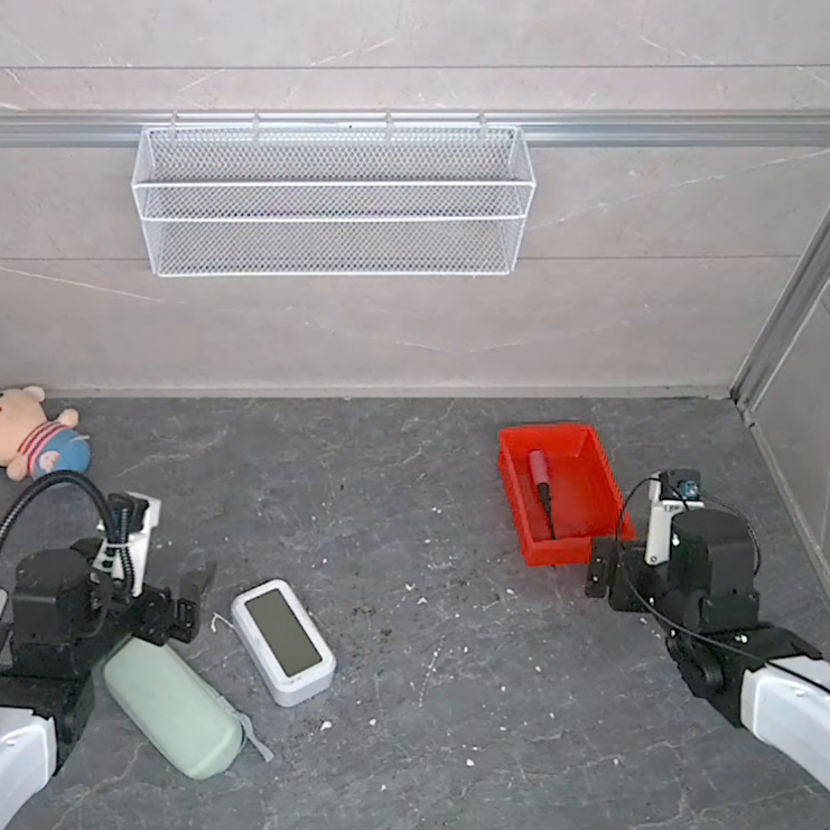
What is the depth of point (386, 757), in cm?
88.5
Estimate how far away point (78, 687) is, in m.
0.659
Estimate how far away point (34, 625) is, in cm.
65.4
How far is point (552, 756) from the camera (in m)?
0.889
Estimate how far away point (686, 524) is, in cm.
69.8
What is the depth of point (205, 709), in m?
0.880
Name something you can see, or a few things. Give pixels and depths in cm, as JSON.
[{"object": "white wire mesh basket", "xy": [203, 214], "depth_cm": 90.2}]
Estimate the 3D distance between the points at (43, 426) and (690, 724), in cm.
88.5
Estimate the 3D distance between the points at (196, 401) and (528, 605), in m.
0.563
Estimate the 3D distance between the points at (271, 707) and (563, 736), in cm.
32.6
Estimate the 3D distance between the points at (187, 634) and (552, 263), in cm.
68.6
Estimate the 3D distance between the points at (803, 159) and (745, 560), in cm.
60.5
